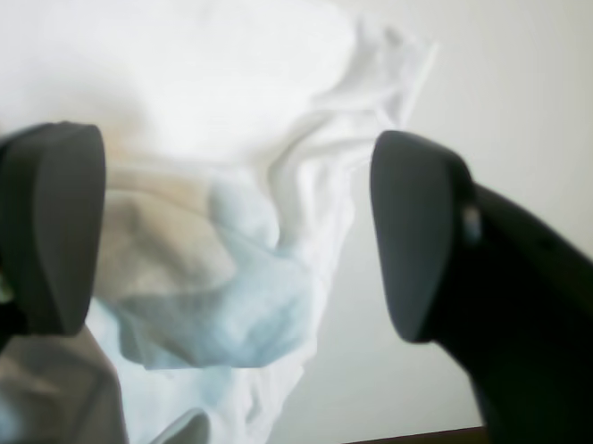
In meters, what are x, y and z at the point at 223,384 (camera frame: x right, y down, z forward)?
(-0.026, 0.057, 0.172)

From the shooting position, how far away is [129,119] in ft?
0.57

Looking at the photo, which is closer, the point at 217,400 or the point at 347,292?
the point at 217,400

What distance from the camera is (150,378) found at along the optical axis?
0.15m

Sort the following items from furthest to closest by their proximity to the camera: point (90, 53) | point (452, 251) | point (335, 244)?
1. point (335, 244)
2. point (90, 53)
3. point (452, 251)

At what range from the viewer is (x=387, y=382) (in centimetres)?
28.9

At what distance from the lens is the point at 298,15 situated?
0.20m

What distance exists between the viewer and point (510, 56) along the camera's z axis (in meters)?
0.29

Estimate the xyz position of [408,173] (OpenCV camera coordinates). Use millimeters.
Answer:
(20, -9, 91)

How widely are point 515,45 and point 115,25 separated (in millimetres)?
230

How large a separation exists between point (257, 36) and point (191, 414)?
0.15 metres

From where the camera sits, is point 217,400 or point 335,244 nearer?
point 217,400

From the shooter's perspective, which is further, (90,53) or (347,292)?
(347,292)

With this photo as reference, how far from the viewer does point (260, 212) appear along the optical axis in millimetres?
197

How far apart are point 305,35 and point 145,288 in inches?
4.90

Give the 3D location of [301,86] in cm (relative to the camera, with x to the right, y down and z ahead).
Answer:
(0.1, -5.7, 20.6)

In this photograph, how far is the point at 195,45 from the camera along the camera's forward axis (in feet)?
0.60

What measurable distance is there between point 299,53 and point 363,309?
13.9 cm

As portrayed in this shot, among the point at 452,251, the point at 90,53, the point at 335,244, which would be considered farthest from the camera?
the point at 335,244

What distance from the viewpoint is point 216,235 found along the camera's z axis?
0.18m

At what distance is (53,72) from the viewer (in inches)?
6.17

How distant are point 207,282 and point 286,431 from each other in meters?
0.12
